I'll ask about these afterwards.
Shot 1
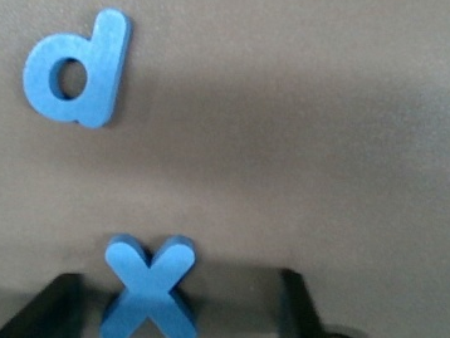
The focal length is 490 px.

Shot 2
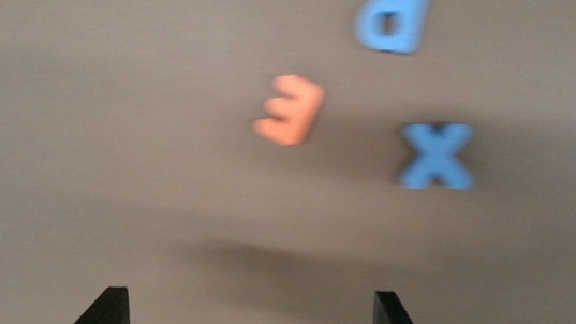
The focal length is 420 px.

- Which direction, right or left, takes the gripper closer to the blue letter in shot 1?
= left
